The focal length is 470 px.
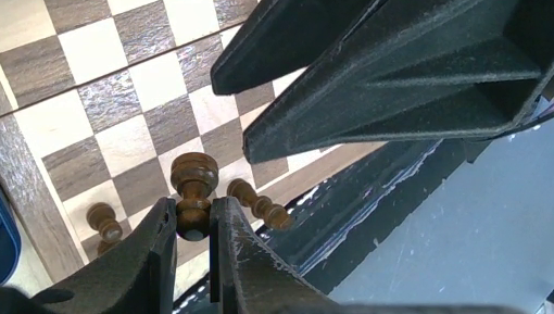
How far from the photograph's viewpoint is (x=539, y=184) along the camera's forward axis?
65.4 centimetres

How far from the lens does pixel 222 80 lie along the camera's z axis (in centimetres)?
14.5

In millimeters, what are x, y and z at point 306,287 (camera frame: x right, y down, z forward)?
(5, 23, 84)

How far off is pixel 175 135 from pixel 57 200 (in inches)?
3.07

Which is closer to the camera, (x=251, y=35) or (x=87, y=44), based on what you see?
(x=251, y=35)

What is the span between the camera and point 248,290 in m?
0.078

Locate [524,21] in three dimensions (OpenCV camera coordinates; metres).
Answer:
(0.062, -0.034, 0.122)

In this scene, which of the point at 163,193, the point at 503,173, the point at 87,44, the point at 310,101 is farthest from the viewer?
the point at 503,173

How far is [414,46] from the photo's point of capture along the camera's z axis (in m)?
0.116

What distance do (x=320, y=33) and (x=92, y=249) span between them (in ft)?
0.661

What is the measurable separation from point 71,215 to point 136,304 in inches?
8.32

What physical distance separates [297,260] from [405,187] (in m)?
0.138

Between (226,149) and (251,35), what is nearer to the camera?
(251,35)

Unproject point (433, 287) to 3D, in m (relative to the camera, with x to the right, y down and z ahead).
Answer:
(0.180, 0.150, 0.572)

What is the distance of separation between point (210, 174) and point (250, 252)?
0.177 ft

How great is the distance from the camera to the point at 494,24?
124 mm

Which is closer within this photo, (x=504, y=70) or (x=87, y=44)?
(x=504, y=70)

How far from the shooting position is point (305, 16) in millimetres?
139

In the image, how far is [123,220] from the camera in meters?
0.280

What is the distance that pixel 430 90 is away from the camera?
0.455 ft

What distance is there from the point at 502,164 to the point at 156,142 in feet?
1.481

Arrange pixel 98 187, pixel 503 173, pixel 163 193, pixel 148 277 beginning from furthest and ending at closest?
1. pixel 503 173
2. pixel 163 193
3. pixel 98 187
4. pixel 148 277

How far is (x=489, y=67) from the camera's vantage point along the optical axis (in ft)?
0.409
